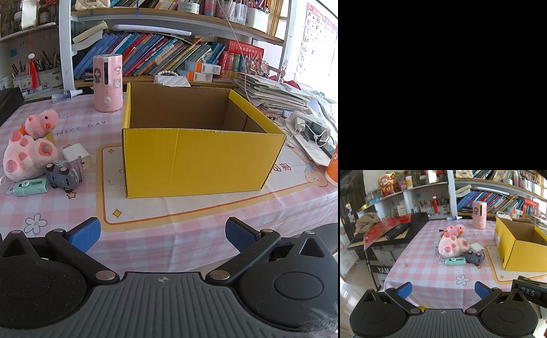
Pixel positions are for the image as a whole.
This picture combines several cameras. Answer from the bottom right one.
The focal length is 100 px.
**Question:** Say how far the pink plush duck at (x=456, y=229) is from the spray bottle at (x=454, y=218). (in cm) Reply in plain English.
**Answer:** Straight-line distance, the pink plush duck at (x=456, y=229) to the spray bottle at (x=454, y=218): 33.5 cm.

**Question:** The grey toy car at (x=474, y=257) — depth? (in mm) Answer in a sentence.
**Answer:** The distance between the lens and the grey toy car at (x=474, y=257) is 298 mm.

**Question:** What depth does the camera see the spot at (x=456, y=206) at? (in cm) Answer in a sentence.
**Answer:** From the viewpoint of this photo, the spot at (x=456, y=206) is 62.9 cm away.

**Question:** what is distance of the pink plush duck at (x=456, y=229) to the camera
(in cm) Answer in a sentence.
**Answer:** The pink plush duck at (x=456, y=229) lies at roughly 36.6 cm from the camera.

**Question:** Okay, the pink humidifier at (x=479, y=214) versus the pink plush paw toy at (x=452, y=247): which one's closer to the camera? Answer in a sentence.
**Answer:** Between the pink plush paw toy at (x=452, y=247) and the pink humidifier at (x=479, y=214), the nearer to the camera turns out to be the pink plush paw toy.

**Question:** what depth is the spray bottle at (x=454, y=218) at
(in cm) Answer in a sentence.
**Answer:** Seen from the camera, the spray bottle at (x=454, y=218) lies at a depth of 65.0 cm.

